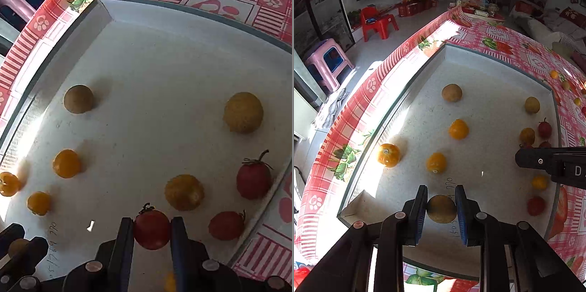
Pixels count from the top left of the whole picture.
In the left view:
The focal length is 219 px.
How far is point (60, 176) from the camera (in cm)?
17.6
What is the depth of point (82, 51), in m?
0.189
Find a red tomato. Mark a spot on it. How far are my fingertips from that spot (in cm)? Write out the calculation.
Where the fingertips would meet: at (152, 230), depth ≈ 12.9 cm
Red tomato: at (152, 229), depth ≈ 11.1 cm
Forward = object depth - fingertip depth = 11.1 - 12.9 = -1.8 cm
Right of the fingertips ≈ 0.0 cm
Down from the fingertips ≈ -0.5 cm
Straight-line distance = √(forward² + right² + down²) = √((-1.8)² + 0.0² + (-0.5)²) = 1.9 cm
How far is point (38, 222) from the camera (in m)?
0.177
